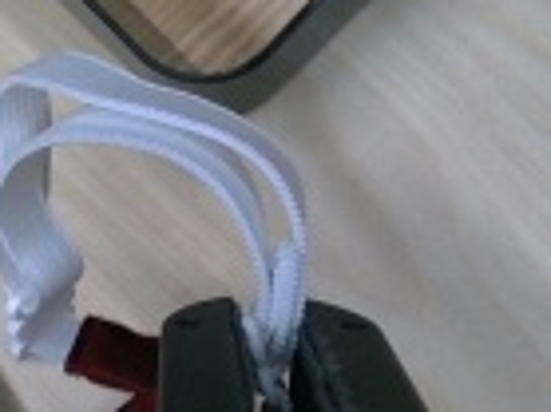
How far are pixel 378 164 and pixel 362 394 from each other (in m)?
0.127

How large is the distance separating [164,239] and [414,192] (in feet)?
0.194

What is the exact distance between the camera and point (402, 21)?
8.42 inches

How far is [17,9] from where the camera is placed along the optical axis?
8.47 inches

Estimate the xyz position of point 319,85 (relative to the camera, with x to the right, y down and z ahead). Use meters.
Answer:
(0.009, -0.028, 0.211)

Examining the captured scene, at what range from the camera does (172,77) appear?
181 mm

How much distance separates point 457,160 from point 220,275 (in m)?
0.061

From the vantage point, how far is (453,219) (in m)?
0.205

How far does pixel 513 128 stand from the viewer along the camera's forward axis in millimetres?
209

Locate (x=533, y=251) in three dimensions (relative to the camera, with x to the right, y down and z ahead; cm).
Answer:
(5.8, 1.1, 20.3)

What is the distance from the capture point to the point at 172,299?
0.201 metres

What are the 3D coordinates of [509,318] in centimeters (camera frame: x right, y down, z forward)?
(5.2, 2.6, 20.0)

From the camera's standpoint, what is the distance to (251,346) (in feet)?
0.331

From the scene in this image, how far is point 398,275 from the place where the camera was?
7.96 inches

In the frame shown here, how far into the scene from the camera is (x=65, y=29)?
0.214 metres
